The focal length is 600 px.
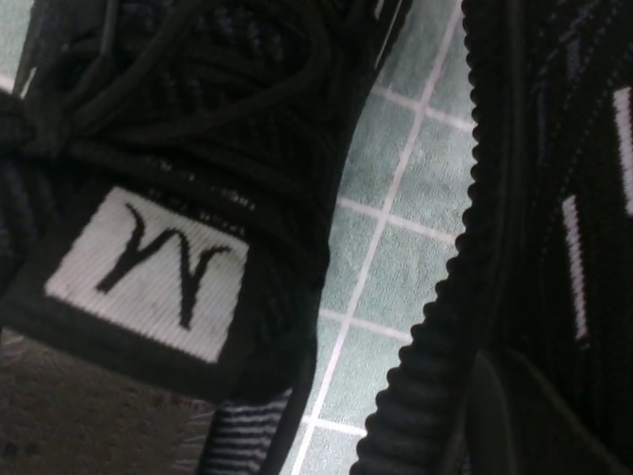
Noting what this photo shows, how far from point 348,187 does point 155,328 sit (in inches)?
5.55

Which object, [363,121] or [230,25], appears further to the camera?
[363,121]

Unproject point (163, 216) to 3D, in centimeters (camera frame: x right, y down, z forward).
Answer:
(-2.4, -0.3, 9.3)

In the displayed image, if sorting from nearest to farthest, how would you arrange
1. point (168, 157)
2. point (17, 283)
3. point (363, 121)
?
point (17, 283)
point (168, 157)
point (363, 121)

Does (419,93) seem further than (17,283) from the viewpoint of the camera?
Yes

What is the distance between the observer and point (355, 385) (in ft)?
0.740

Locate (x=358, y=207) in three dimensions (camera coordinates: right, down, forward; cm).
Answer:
(1.5, -1.1, 21.6)

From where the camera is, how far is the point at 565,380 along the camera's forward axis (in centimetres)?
10.1

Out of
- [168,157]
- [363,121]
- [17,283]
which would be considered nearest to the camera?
[17,283]

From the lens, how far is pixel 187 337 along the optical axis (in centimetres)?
8.2

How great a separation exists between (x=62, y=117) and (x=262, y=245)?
38 mm

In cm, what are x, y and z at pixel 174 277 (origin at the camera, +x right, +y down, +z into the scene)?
(-2.1, 0.6, 8.7)

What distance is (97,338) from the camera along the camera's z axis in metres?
0.077

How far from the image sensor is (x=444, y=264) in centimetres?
22.9

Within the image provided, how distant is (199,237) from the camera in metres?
0.094

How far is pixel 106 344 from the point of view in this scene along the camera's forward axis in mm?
78

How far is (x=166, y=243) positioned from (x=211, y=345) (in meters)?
0.018

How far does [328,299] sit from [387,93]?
0.249 ft

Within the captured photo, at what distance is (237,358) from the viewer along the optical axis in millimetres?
84

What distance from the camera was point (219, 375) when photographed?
0.268ft

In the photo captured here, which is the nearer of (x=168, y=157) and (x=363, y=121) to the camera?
(x=168, y=157)

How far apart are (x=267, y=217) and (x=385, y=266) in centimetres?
12.3

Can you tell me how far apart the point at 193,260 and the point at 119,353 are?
0.019m
